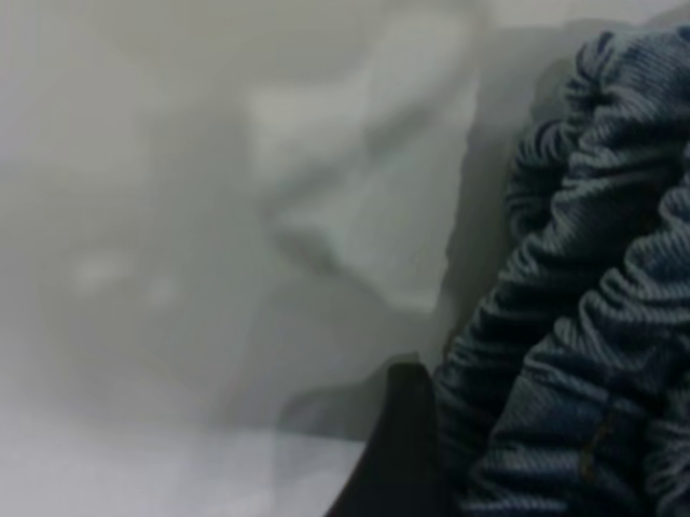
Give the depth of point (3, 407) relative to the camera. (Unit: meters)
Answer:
about 0.125 m
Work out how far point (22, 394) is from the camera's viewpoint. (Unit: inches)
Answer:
about 5.0 in
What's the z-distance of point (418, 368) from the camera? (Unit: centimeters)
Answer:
about 12.2 cm
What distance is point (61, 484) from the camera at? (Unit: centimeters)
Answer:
about 13.3 cm
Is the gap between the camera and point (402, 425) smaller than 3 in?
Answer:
no
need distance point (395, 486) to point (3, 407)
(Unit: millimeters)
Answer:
about 80 mm
